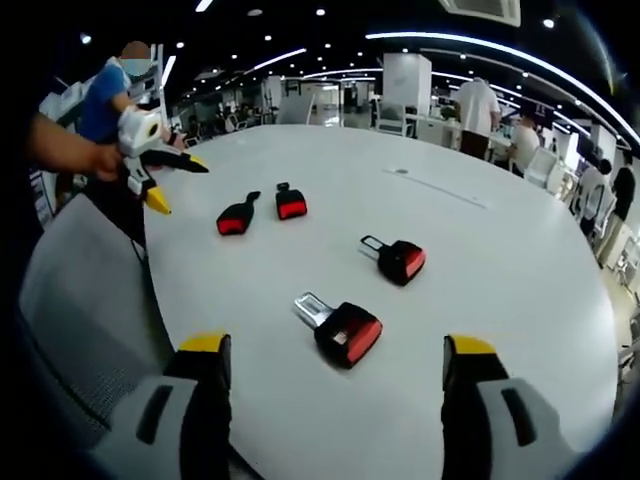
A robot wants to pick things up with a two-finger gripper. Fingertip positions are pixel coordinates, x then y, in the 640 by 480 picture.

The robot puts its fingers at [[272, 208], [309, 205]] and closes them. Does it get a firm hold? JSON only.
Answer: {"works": true}

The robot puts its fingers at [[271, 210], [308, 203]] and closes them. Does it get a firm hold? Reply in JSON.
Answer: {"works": true}

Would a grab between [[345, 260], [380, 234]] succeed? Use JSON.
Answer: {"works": false, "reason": "off_balance"}

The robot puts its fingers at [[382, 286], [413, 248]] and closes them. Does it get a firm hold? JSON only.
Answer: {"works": true}

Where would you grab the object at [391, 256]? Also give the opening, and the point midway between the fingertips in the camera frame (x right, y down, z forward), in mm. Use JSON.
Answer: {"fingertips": [[366, 256], [430, 264]], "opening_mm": 85, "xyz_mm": [90, 20, 258]}

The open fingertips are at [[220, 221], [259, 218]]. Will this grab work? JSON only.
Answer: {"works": true}

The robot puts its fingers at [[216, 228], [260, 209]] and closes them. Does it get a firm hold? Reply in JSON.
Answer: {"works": true}

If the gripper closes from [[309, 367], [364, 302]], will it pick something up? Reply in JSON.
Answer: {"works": true}

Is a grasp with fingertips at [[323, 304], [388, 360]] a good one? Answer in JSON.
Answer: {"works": true}

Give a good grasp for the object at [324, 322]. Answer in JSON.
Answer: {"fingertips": [[320, 316], [376, 359]]}

